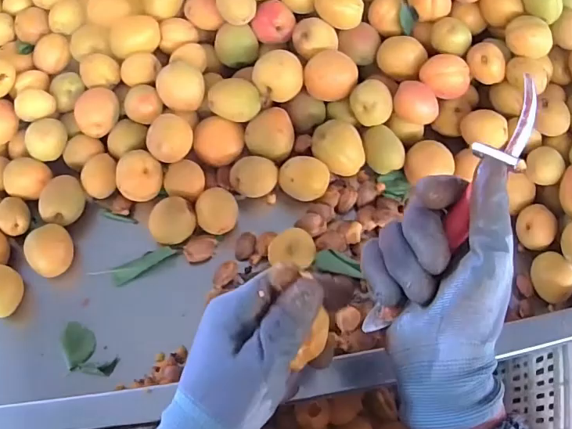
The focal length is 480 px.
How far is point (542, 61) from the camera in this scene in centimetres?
41.3

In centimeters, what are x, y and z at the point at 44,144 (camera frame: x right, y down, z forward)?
(-21.6, -7.2, 40.1)

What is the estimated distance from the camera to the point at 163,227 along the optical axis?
39.4 cm

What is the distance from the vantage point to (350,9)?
0.45m

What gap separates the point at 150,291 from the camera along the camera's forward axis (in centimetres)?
39.7

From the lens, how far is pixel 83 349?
0.36 meters

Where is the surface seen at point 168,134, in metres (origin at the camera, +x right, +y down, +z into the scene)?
(-0.099, -0.072, 0.405)

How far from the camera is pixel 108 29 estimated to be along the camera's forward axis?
1.467ft

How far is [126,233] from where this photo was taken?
0.42 m

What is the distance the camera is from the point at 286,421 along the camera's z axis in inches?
21.06

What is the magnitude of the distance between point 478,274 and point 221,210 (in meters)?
0.23

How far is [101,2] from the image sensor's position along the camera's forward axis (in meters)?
0.45

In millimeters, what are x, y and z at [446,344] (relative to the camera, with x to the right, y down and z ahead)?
(85, 63, 234)
